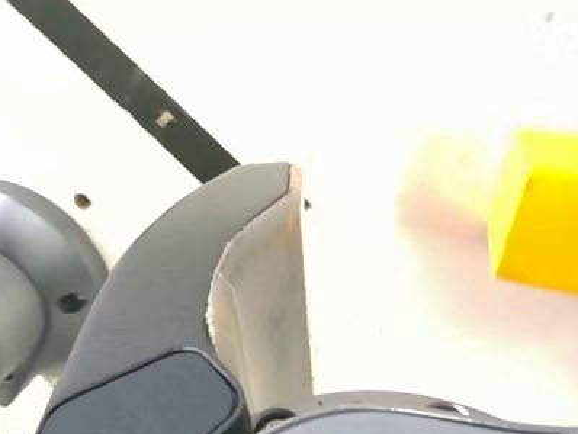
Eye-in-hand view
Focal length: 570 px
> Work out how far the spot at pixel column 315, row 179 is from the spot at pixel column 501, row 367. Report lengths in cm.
11.7 cm
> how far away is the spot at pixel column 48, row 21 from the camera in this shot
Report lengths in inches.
8.9 in
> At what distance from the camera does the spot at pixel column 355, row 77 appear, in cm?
20.5 cm
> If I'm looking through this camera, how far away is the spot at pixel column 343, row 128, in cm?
21.5 cm
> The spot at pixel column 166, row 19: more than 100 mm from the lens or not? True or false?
True
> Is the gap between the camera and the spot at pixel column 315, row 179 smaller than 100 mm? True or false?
False
